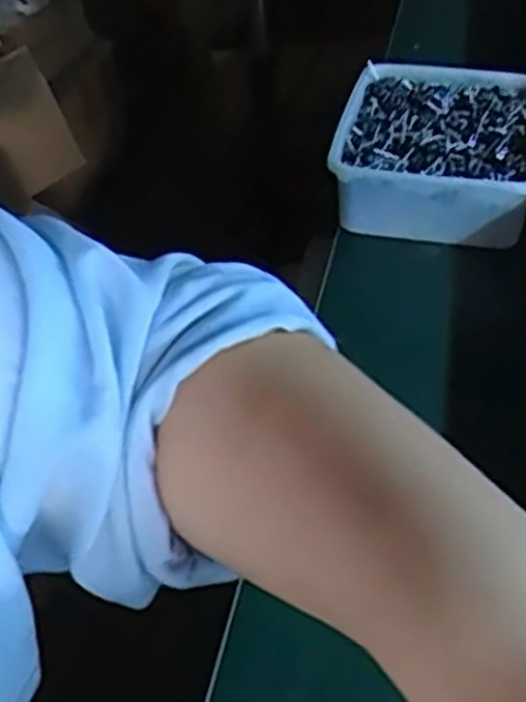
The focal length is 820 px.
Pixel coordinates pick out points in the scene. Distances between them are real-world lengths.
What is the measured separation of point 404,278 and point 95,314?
1.188 ft

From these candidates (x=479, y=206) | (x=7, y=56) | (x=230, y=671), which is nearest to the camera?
(x=230, y=671)

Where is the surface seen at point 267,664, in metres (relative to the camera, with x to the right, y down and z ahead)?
(0.002, 0.116, 0.305)

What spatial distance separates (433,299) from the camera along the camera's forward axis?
0.576m

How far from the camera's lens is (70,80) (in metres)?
1.783

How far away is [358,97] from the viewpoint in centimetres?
65.4

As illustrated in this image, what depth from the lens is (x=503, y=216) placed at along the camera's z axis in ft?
1.728

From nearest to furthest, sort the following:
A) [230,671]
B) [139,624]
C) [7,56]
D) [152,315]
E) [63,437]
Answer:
[63,437]
[152,315]
[230,671]
[139,624]
[7,56]

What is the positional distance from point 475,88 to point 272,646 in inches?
19.20

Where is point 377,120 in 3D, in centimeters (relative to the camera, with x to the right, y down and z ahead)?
(8.3, -16.8, 60.0)

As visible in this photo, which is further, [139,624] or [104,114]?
[104,114]

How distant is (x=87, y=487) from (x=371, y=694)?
0.124 metres

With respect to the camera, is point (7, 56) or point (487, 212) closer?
point (487, 212)

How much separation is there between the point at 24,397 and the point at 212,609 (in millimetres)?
210

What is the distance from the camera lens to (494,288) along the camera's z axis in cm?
55.7

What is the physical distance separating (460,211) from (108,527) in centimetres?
35.7

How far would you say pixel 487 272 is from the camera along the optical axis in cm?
55.5

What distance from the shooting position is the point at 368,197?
1.783 ft

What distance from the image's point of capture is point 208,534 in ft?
0.860

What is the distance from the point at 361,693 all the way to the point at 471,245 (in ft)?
1.130

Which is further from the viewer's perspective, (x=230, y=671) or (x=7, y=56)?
(x=7, y=56)

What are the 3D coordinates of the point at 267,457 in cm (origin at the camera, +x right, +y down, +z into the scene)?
(0.1, 2.9, 22.9)

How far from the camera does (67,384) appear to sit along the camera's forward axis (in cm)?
24.0
